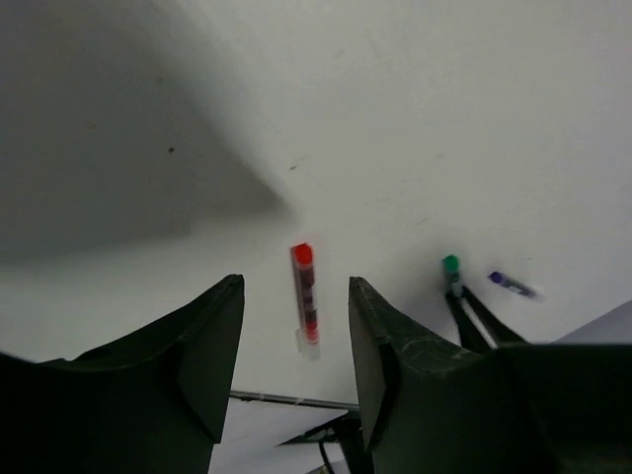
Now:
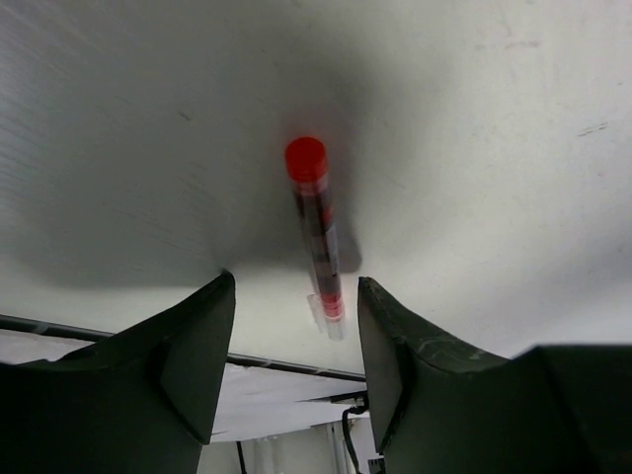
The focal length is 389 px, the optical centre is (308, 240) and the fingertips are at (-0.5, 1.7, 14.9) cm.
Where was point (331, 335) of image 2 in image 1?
[311, 357]
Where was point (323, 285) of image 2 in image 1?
[308, 317]
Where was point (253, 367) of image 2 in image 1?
[250, 401]
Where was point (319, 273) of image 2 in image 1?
[306, 309]
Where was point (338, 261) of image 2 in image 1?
[317, 301]
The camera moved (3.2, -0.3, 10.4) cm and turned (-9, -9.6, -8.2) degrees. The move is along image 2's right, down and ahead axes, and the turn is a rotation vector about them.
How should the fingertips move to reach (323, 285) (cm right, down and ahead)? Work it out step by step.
Same point in image 1: (308, 317)
Lens distortion: small
Corrected for the turn = (308, 317) rotated by (9, 9.6, 8.2) degrees = (366, 259)
Parallax in x = 366 - 323 = 43 px
Pixels from centre = 366 - 308 = 58 px
Depth = (focal length * move right - pixels from centre * move ahead) / parallax = (389 * 3.2 - 58 * 10.4) / 43 = (1244.8 - 603.2) / 43 = 641.6 / 43 = 14.9 cm
Right of the camera = (x - centre x) * depth / focal length = (323 - 308) * 14.9 / 389 = 0.6 cm
Down from the camera = (y - centre y) * depth / focal length = (285 - 240) * 14.9 / 389 = 1.7 cm
Offset = (right, down, depth) - fingertips = (0.6, 1.7, 14.9) - (-0.5, 1.7, 14.9) = (1.1, 0.0, 0.0) cm
Between the fingers? yes
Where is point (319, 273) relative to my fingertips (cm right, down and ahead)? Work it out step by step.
Same point in image 1: (306, 309)
Lens distortion: small
Corrected for the turn = (306, 309) rotated by (9, 9.6, 8.2) degrees = (366, 251)
Parallax in x = 366 - 319 = 47 px
Pixels from centre = 366 - 308 = 58 px
Depth = (focal length * move right - pixels from centre * move ahead) / parallax = (389 * 3.2 - 58 * 10.4) / 47 = (1244.8 - 603.2) / 47 = 641.6 / 47 = 13.7 cm
Right of the camera = (x - centre x) * depth / focal length = (319 - 308) * 13.7 / 389 = 0.4 cm
Down from the camera = (y - centre y) * depth / focal length = (273 - 240) * 13.7 / 389 = 1.2 cm
Offset = (right, down, depth) - fingertips = (0.4, 1.2, 13.7) - (-0.5, 1.7, 14.9) = (0.9, -0.5, -1.2) cm
Between the fingers? maybe
